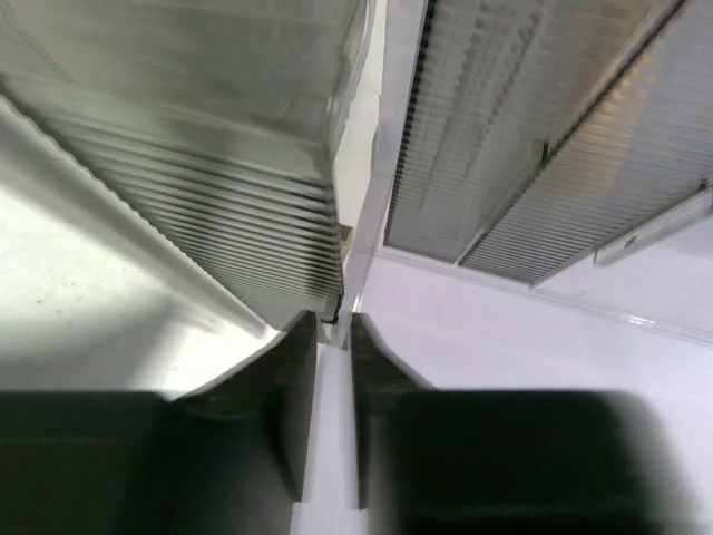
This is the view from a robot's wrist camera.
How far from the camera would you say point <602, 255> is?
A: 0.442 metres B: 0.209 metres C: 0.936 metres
B
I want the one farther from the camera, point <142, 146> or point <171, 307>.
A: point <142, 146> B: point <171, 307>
B
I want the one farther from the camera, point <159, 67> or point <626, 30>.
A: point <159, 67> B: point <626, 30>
B
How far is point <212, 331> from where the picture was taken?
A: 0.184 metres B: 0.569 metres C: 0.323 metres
A
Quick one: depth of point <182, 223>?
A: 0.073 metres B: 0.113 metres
B
